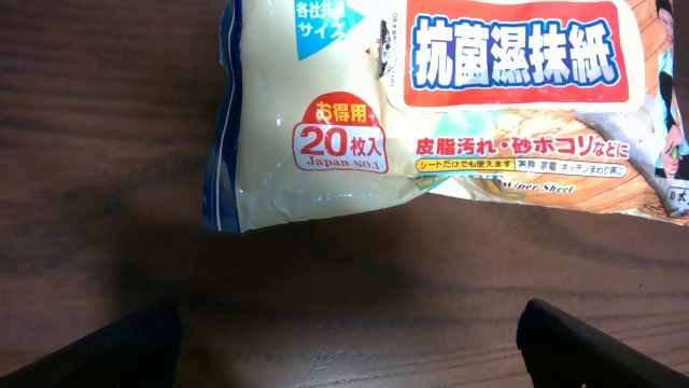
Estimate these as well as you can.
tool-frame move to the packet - right by 0.05 m, up by 0.05 m, forward by 0.06 m
